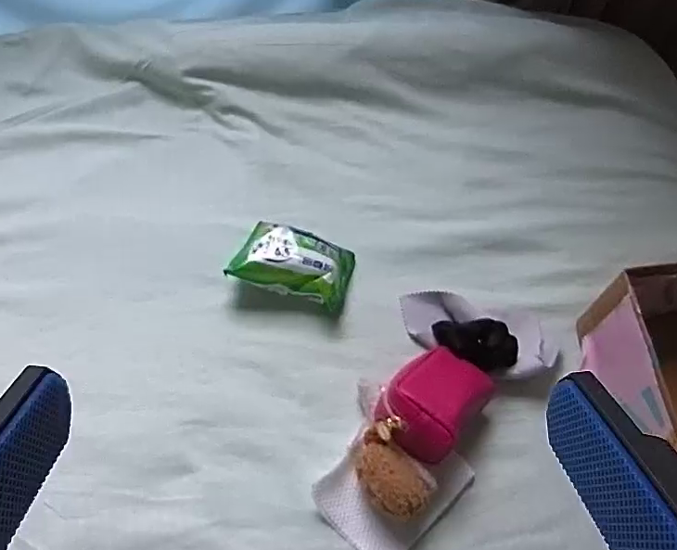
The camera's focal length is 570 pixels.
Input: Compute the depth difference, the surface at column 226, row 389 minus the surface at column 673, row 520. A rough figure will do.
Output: 39cm
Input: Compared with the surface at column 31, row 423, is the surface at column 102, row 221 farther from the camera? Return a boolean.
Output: true
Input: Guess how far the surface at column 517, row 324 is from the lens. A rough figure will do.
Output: 53cm
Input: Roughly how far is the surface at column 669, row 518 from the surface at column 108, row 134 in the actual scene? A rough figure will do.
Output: 61cm
